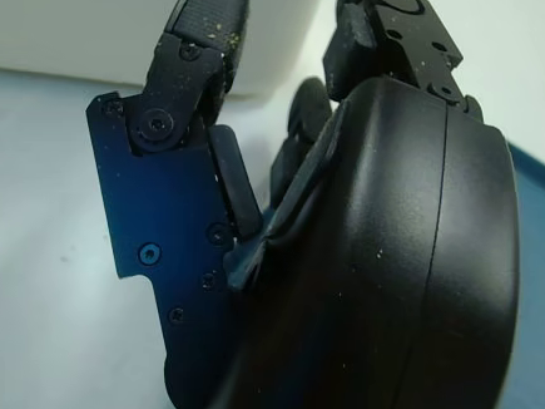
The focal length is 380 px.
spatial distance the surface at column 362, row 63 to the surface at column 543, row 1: 41.9 cm
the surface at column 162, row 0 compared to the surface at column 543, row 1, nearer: the surface at column 162, row 0
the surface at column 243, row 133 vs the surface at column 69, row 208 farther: the surface at column 243, row 133
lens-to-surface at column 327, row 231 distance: 6.3 cm
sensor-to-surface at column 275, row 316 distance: 6.3 cm
